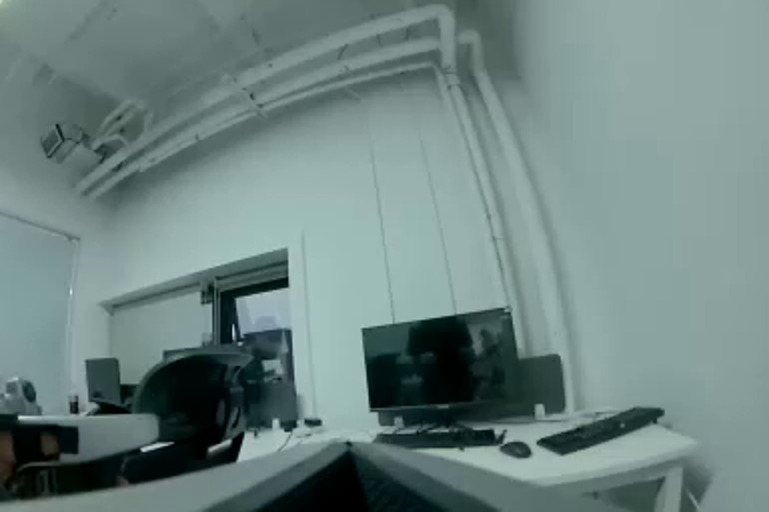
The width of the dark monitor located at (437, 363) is 35.3 cm.
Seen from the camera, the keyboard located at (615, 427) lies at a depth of 69.4 cm.
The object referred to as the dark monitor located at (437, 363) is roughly 59.7 cm long.
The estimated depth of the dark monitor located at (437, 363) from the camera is 117.3 cm.
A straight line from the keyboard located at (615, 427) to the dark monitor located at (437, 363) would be 66.3 cm long.
